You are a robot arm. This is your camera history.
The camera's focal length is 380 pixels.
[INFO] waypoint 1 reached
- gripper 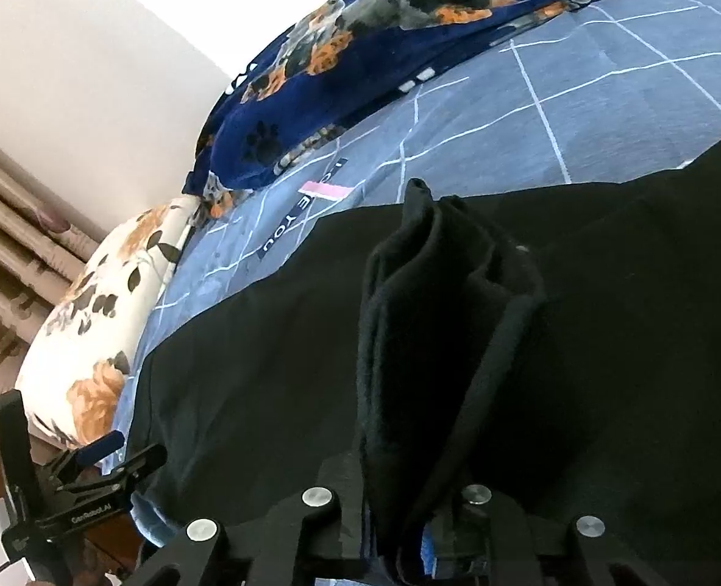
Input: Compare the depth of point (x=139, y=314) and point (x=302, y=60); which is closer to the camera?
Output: point (x=302, y=60)
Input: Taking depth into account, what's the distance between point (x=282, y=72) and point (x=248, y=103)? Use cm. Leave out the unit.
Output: 8.2
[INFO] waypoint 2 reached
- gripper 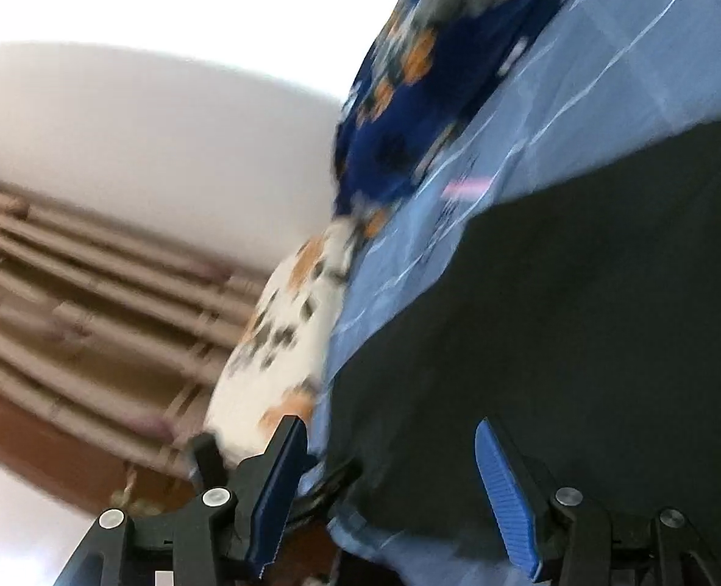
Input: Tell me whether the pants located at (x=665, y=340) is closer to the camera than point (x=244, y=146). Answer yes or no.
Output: Yes
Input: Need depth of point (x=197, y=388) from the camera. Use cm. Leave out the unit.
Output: 110.1
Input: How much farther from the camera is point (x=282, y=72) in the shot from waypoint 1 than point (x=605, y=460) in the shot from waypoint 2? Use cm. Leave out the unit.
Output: 34.4
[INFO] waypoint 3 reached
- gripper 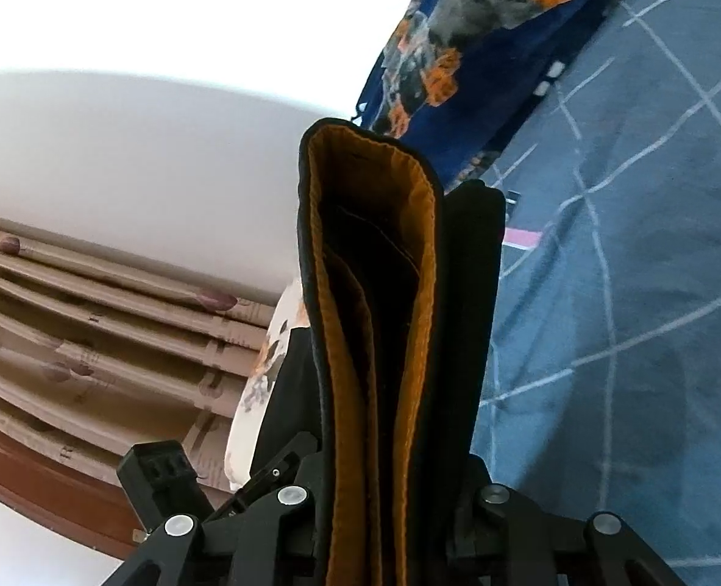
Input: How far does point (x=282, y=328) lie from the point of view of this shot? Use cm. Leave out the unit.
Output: 94.6
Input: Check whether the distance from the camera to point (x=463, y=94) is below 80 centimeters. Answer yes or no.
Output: Yes
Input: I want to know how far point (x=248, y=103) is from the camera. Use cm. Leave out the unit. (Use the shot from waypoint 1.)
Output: 51.2
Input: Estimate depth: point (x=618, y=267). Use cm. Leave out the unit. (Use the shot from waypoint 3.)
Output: 19.7
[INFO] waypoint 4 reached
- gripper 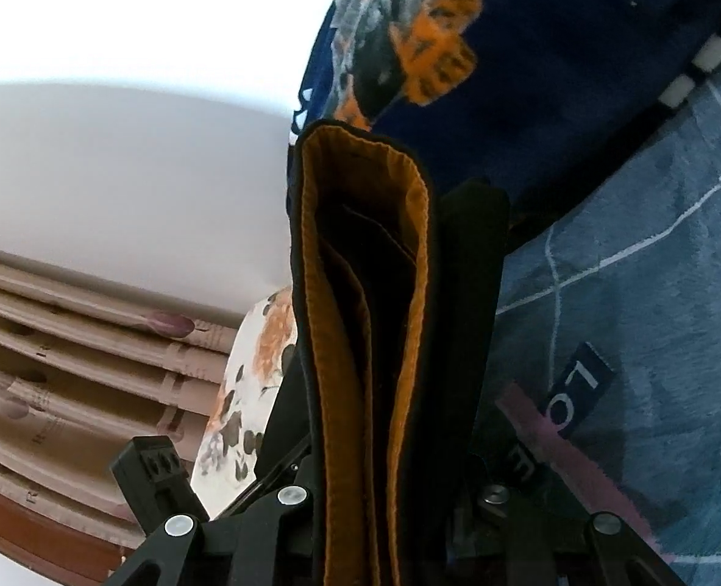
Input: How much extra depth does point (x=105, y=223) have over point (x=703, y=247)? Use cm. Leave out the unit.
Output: 57.8
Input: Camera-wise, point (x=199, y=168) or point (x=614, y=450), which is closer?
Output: point (x=614, y=450)
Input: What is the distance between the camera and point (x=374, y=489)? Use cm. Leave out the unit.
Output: 7.9
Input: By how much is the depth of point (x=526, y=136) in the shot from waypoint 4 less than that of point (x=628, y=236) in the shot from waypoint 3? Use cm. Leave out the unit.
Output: 2.7
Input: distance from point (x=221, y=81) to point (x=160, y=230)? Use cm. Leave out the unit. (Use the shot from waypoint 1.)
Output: 33.1
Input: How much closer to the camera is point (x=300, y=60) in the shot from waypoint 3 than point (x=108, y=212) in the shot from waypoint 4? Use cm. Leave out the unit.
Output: 9.6
